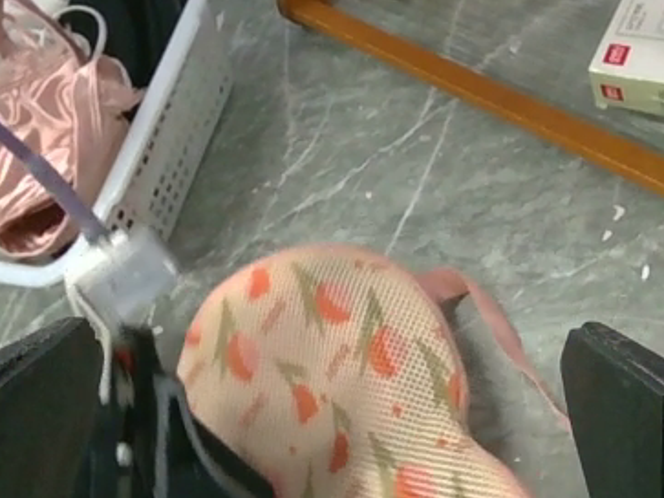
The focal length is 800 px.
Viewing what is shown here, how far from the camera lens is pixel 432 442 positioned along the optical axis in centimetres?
39.5

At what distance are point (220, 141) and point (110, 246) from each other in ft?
0.95

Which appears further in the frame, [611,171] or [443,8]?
[443,8]

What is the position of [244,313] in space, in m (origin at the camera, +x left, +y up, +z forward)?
(0.053, -0.039, 0.484)

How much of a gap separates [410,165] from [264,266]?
0.12 metres

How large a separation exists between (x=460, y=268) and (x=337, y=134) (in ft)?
0.49

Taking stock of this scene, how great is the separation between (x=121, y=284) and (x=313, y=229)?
218 millimetres

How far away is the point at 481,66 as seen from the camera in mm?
541

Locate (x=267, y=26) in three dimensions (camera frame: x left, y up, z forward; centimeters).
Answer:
(5.2, 18.3, 65.5)

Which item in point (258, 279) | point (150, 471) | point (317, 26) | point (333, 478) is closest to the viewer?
point (150, 471)

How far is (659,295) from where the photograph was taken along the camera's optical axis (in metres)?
0.42

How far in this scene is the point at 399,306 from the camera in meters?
0.44

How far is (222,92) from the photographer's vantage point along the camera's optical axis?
61.2cm

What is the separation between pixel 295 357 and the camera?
0.46 metres

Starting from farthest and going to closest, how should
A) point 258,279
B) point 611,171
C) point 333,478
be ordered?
point 258,279 > point 611,171 > point 333,478

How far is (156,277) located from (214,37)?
277 mm

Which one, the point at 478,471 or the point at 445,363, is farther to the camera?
the point at 445,363

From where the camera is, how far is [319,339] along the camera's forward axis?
45.7 centimetres

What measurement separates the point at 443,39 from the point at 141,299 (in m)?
0.32

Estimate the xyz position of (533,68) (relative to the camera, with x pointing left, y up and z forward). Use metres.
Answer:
(-0.134, 0.120, 0.521)

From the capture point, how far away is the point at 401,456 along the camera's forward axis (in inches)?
15.69

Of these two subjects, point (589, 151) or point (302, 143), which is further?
point (302, 143)

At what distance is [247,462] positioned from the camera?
443mm
